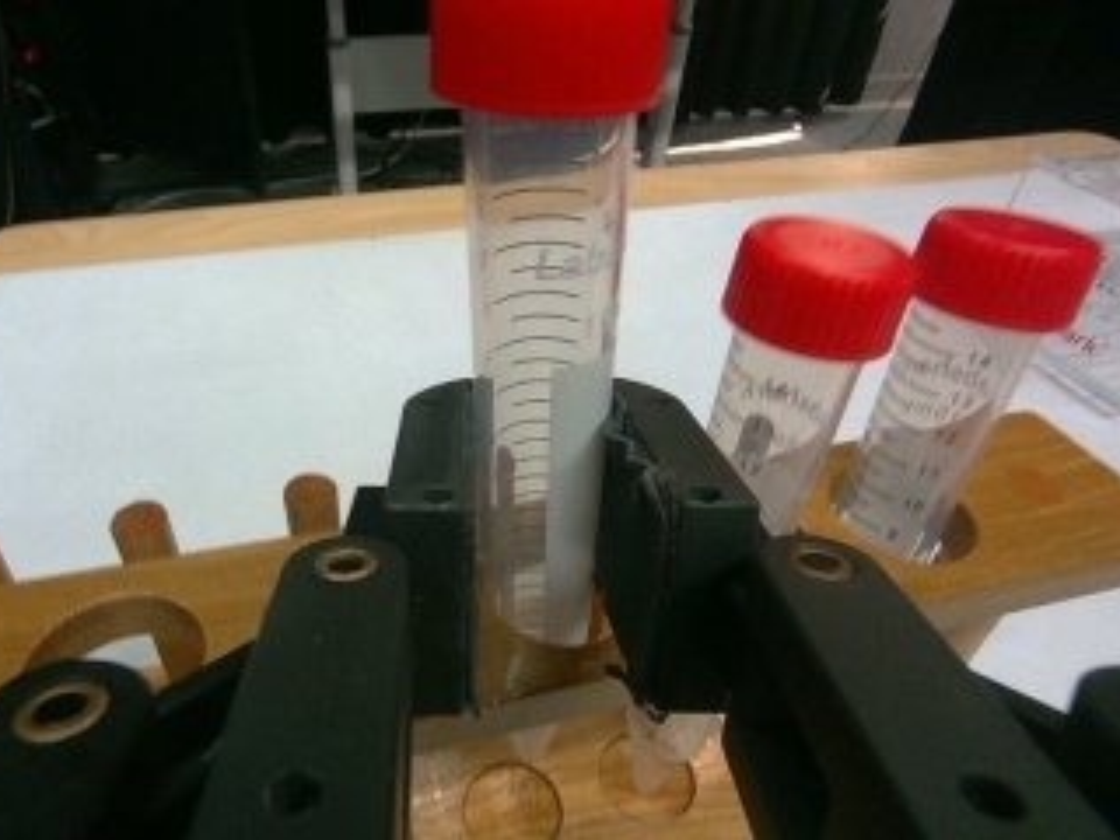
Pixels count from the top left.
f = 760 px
Input: When the wooden tube rack near column 1062, row 533 is moved to the red cap near column 824, row 278, does it go right or left in the photo?
Output: Left.
Input: Judging by the image, which way, down or up, should the red cap near column 824, row 278 go to reach the wooden tube rack near column 1062, row 533?
Output: Down.
Input: Is the red cap near column 824, row 278 too wide for gripper fingers that max out at 0.9 cm? Yes or no?
Output: Yes.
